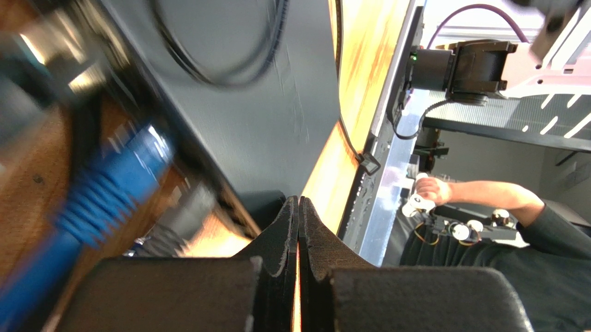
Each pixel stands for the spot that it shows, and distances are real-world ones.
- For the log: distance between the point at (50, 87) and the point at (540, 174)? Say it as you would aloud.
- Five hundred forty-one centimetres.
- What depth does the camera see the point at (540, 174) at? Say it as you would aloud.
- Four hundred twenty-one centimetres.
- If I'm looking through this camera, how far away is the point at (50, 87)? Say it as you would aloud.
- Seven centimetres.
